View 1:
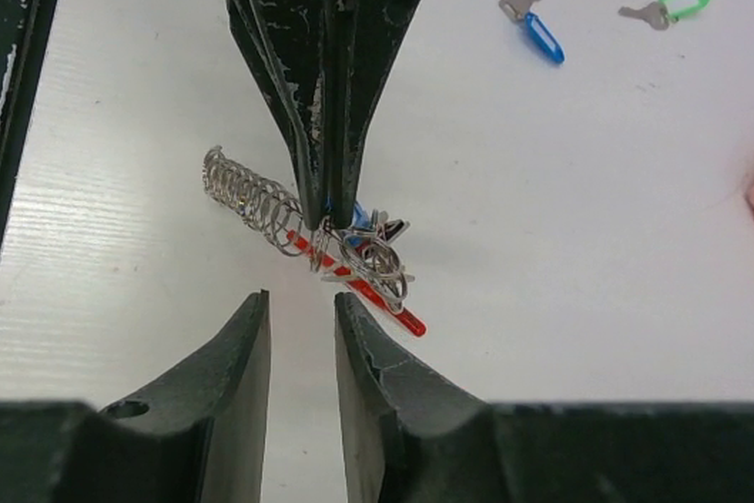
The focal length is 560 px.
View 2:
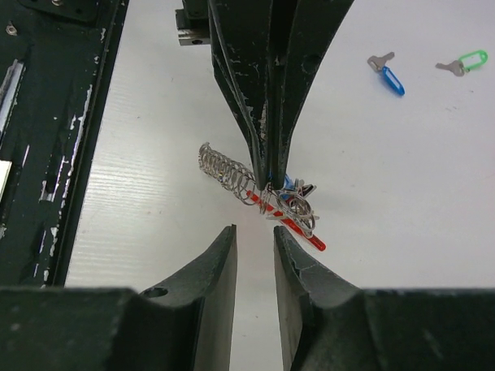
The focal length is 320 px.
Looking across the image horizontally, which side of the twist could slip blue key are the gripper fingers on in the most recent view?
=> left
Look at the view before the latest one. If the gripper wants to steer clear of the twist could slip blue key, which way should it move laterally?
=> left
